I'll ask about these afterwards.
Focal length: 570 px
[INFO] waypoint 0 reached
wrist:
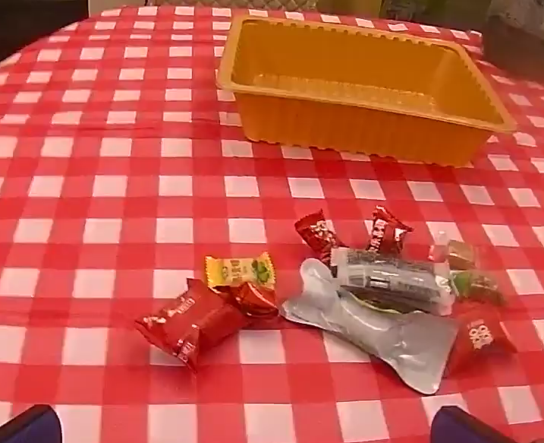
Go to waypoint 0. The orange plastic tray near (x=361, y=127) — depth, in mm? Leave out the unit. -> 505
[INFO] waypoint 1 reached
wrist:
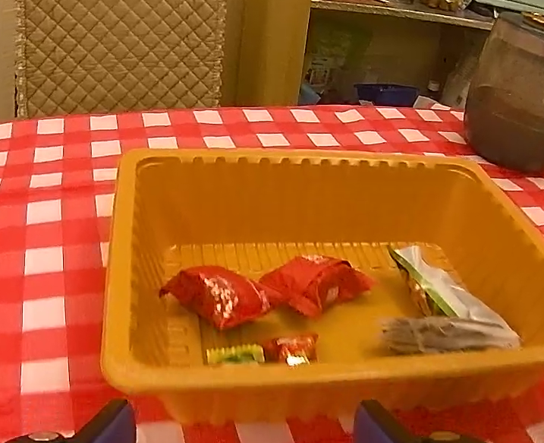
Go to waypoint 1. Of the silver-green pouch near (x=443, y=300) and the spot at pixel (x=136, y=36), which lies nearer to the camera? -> silver-green pouch near (x=443, y=300)
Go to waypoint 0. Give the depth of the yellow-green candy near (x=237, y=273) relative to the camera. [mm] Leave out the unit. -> 386
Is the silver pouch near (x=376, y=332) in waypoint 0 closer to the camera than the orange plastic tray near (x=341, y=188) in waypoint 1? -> yes
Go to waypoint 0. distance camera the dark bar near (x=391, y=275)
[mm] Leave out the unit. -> 384
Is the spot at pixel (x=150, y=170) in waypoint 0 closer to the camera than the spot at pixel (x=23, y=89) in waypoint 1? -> yes
